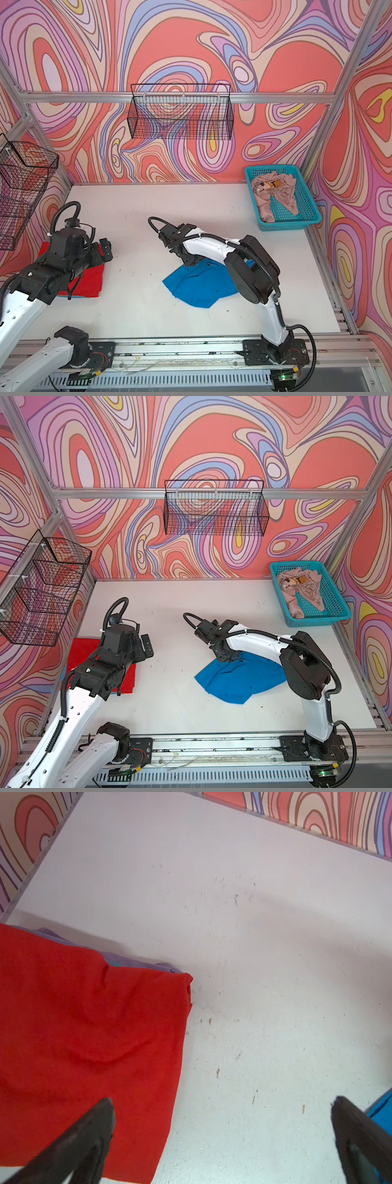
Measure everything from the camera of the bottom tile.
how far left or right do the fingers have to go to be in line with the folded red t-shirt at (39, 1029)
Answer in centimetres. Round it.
Left 17 cm
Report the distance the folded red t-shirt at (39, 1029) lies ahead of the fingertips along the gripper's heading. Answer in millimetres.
Around 113 mm
